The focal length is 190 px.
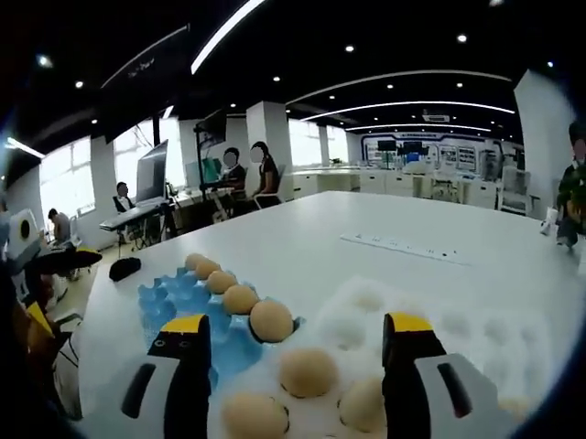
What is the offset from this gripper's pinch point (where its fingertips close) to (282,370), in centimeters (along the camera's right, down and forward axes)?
(-2.1, 4.7, -1.8)

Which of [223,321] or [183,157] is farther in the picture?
[183,157]

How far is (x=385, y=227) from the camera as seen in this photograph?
472 millimetres

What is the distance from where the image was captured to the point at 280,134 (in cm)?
423.0

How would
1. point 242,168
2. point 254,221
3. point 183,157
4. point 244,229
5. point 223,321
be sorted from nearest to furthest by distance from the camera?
1. point 223,321
2. point 244,229
3. point 254,221
4. point 242,168
5. point 183,157

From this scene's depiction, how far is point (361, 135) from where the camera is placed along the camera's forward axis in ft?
18.66

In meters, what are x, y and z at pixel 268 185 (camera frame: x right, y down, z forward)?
(-0.310, -0.476, 2.139)

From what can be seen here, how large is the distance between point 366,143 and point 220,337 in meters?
6.66

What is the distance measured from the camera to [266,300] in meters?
0.18

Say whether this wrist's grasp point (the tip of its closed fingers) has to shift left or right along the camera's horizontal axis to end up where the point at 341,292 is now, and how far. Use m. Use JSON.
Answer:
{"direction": "right", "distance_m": 0.041}

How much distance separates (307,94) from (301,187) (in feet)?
7.72

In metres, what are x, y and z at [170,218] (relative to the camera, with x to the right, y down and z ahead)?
(-0.563, -0.041, 0.738)

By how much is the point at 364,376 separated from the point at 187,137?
5016 millimetres

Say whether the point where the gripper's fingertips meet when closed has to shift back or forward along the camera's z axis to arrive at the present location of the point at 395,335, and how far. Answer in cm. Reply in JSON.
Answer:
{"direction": "back", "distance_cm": 5.1}

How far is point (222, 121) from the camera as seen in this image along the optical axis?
1445 mm

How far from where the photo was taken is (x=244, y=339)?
151 millimetres

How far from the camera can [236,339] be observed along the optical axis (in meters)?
0.15

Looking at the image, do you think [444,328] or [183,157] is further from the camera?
[183,157]

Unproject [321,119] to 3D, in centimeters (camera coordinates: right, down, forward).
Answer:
(79.9, -336.4, 532.0)

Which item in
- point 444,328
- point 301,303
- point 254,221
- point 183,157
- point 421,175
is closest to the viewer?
point 444,328

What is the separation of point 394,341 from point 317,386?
6.2 centimetres

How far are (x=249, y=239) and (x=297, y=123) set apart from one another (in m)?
5.72

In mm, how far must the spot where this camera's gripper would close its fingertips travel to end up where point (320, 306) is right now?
114

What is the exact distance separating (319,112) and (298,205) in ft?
17.73

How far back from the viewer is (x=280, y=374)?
0.11 metres

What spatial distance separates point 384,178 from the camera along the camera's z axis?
232.6 cm
